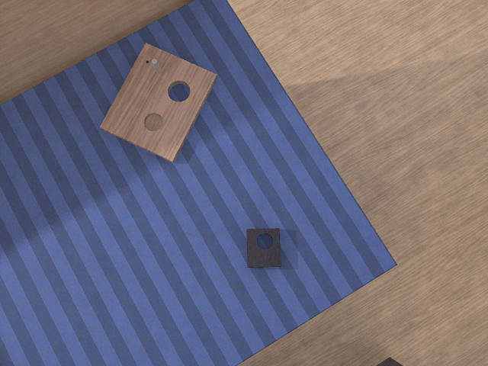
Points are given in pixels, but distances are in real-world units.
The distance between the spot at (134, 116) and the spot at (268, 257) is 14.3 in.
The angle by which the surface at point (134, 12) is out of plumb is 0 degrees.
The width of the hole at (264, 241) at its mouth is 1.2 in.
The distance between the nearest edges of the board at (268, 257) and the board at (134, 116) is 7.4 in.
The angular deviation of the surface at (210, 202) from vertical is 90 degrees.
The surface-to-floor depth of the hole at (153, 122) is 0.4 in.
